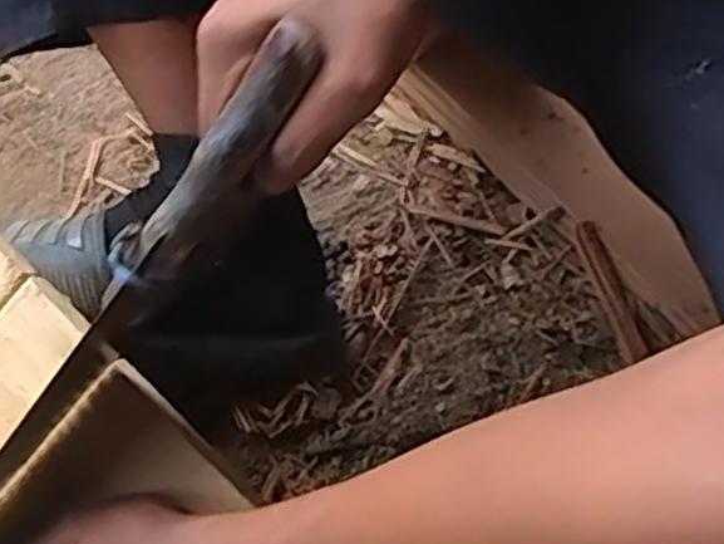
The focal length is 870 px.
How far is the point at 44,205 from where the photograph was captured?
0.571 meters

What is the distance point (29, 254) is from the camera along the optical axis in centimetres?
44.7

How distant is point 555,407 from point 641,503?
55 millimetres

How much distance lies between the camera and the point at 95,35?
1.370 feet

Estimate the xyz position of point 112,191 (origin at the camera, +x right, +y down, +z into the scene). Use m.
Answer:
(-0.172, -0.056, 0.578)

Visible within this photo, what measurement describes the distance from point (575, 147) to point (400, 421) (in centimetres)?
21.7

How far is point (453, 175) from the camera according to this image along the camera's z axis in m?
0.614

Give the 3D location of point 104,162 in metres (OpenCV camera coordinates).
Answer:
(-0.180, -0.076, 0.584)

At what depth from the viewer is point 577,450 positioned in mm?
247

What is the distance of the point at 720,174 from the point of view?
326 millimetres

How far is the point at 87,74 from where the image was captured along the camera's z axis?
0.596m

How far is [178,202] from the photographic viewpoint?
319 millimetres

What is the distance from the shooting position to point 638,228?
0.604 metres

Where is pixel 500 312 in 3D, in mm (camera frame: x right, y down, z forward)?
(88, 26, 597)

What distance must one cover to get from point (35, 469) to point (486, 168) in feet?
1.178
